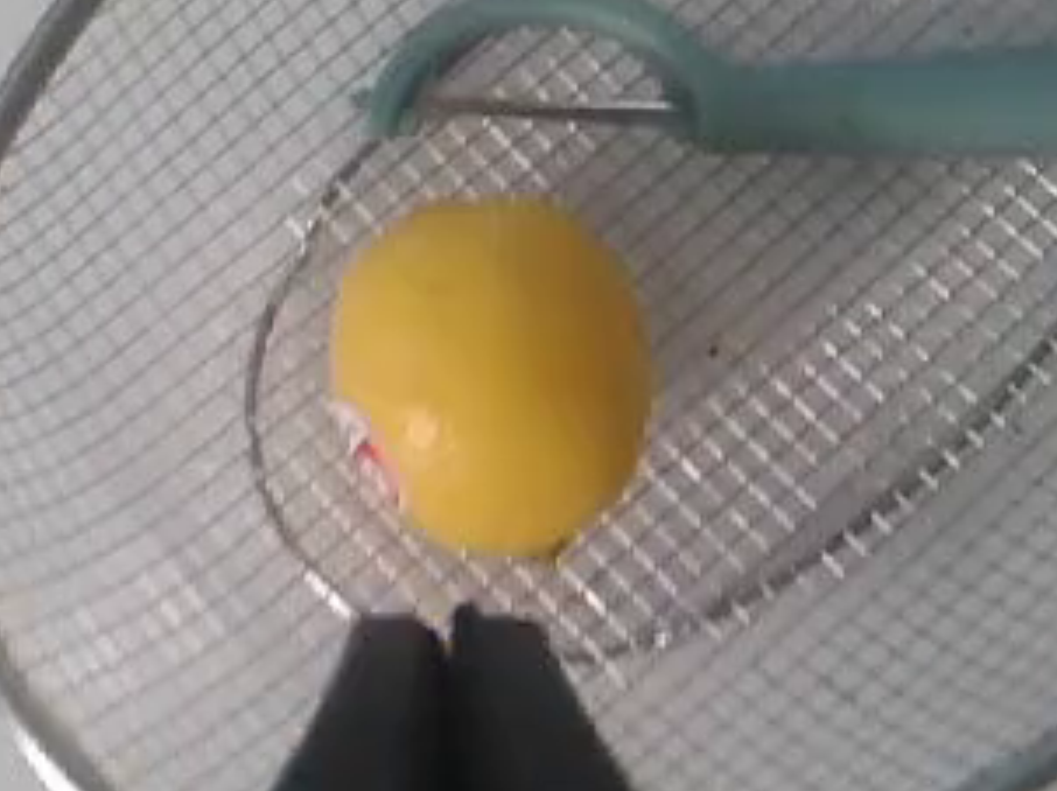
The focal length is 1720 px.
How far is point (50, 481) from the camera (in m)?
0.344
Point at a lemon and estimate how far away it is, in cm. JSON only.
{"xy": [488, 376], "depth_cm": 29.1}
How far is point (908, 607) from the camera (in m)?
0.331
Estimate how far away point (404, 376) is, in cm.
29.5
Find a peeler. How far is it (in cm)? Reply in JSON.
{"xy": [883, 92], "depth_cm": 33.2}
